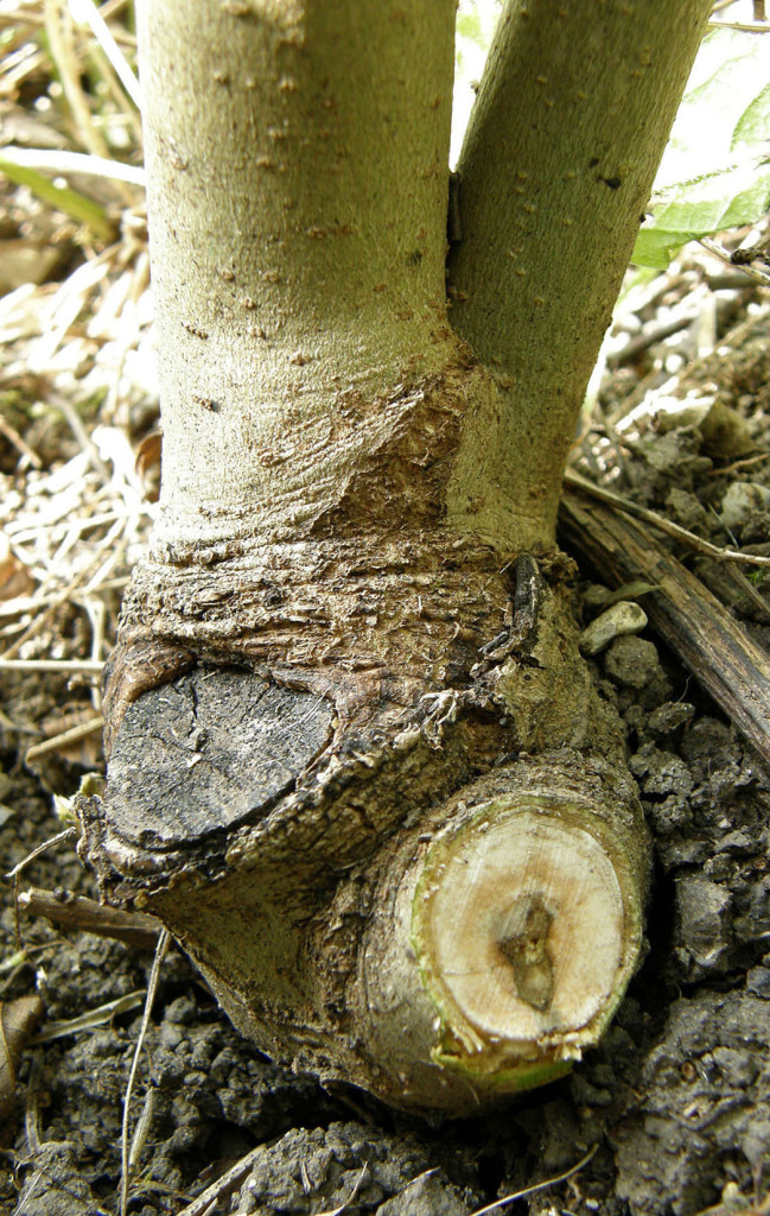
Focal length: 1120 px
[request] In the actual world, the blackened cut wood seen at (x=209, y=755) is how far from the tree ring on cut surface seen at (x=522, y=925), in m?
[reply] 0.041 metres
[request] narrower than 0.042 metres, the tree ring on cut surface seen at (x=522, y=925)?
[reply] yes
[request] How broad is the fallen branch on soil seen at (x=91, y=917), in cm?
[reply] 0.5 centimetres
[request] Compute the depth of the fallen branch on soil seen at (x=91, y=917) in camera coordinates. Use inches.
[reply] 6.4 inches
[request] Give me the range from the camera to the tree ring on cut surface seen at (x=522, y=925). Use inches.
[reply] 4.9 inches
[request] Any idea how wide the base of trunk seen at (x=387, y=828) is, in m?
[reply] 0.064 metres
